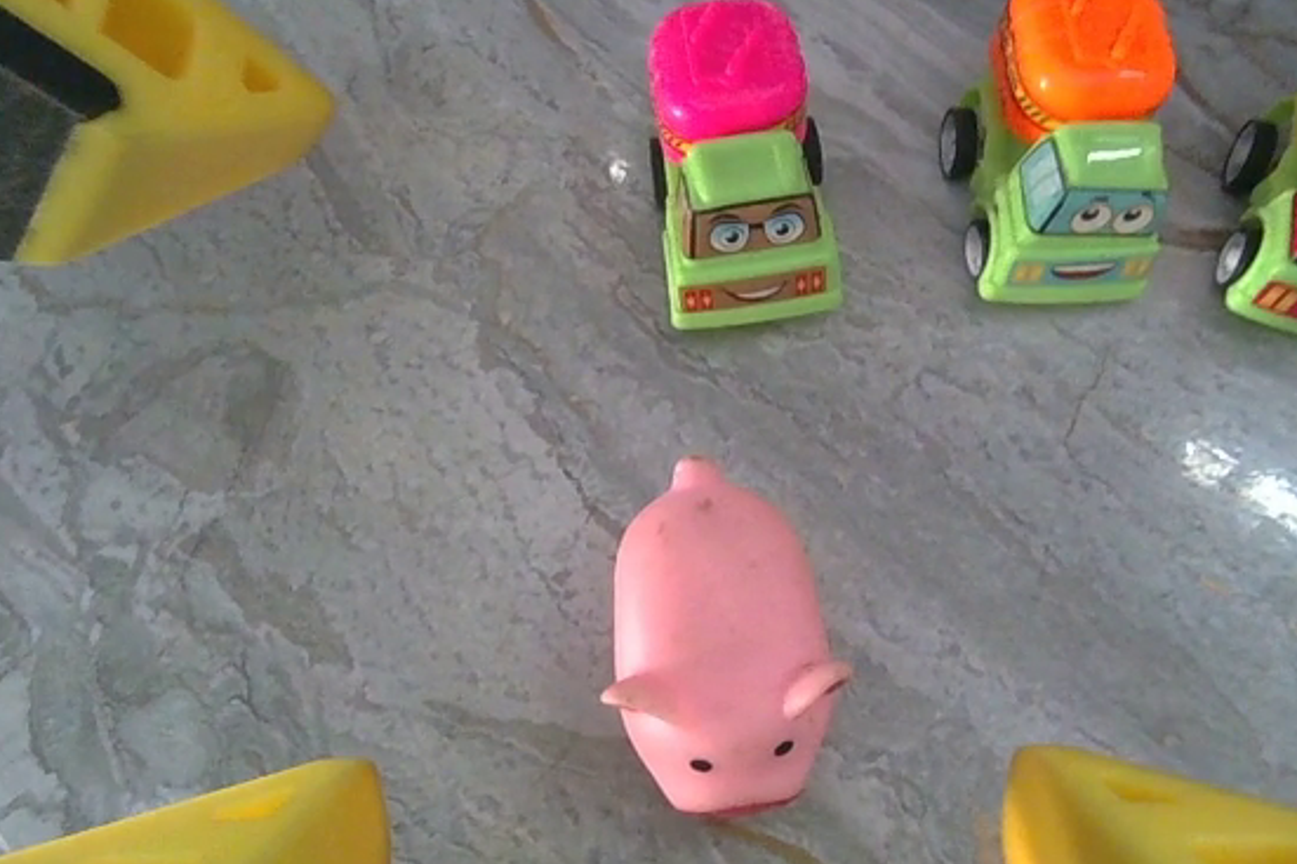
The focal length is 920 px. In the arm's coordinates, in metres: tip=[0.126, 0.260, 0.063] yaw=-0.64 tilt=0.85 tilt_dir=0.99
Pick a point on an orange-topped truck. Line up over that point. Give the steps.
Orange-topped truck: pixel (1055, 142)
Where the gripper would land: (714, 810)
Error right in the picture ≈ 0.058 m
Error up in the picture ≈ 0.097 m
Picture right, in the arm's axes = (cos(yaw), sin(yaw)) = (cos(-0.64), sin(-0.64)) = (0.802, -0.597)
Picture up, in the arm's axes = (-sin(yaw), cos(yaw)) = (0.597, 0.802)
Move = error right × picture right + error up × picture up = 0.058 × (0.802, -0.597) + 0.097 × (0.597, 0.802) = (0.104, 0.043) m
Target = tip + move = (0.126, 0.260) + (0.104, 0.043) = (0.230, 0.303) m
Length of the move = √(0.104² + 0.043²) = 0.113 m
Lined up before the move (within 0.02 m)? 0.113 ≥ 0.02, so no
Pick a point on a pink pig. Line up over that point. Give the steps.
Pink pig: pixel (726, 674)
Where the gripper would land: (714, 810)
Error right in the picture ≈ 0.002 m
Error up in the picture ≈ 0.017 m
Picture right, in the arm's axes = (cos(yaw), sin(yaw)) = (cos(-0.64), sin(-0.64)) = (0.802, -0.597)
Picture up, in the arm's axes = (-sin(yaw), cos(yaw)) = (0.597, 0.802)
Move = error right × picture right + error up × picture up = 0.002 × (0.802, -0.597) + 0.017 × (0.597, 0.802) = (0.012, 0.012) m
Target = tip + move = (0.126, 0.260) + (0.012, 0.012) = (0.138, 0.272) m
Length of the move = √(0.012² + 0.012²) = 0.017 m
Lined up before the move (within 0.02 m)? 0.017 < 0.02, so yes
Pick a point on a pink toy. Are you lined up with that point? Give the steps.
Pink toy: pixel (726, 60)
Where the gripper would land: (714, 810)
Error right in the picture ≈ 0.007 m
Error up in the picture ≈ 0.111 m
Picture right, in the arm's axes = (cos(yaw), sin(yaw)) = (cos(-0.64), sin(-0.64)) = (0.802, -0.597)
Picture up, in the arm's axes = (-sin(yaw), cos(yaw)) = (0.597, 0.802)
Move = error right × picture right + error up × picture up = 0.007 × (0.802, -0.597) + 0.111 × (0.597, 0.802) = (0.072, 0.085) m
Target = tip + move = (0.126, 0.260) + (0.072, 0.085) = (0.198, 0.345) m
Length of the move = √(0.072² + 0.085²) = 0.111 m
Lined up (within 0.02 m)? 0.111 ≥ 0.02, so no
